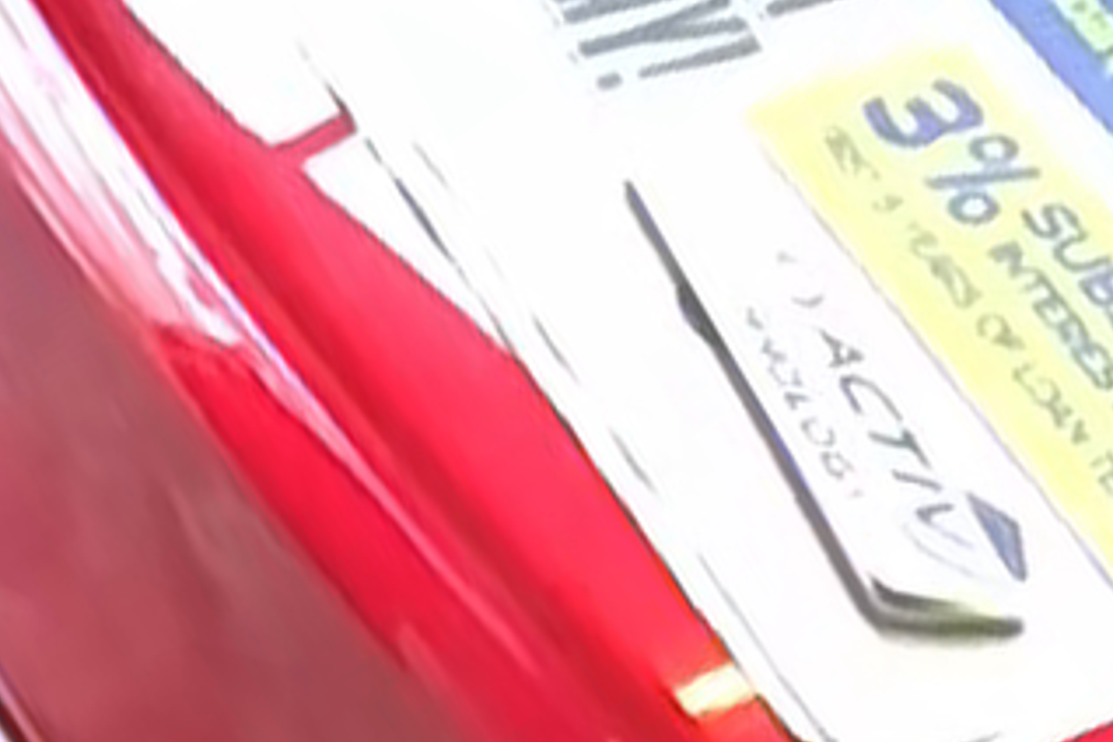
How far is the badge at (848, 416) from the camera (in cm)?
40.6
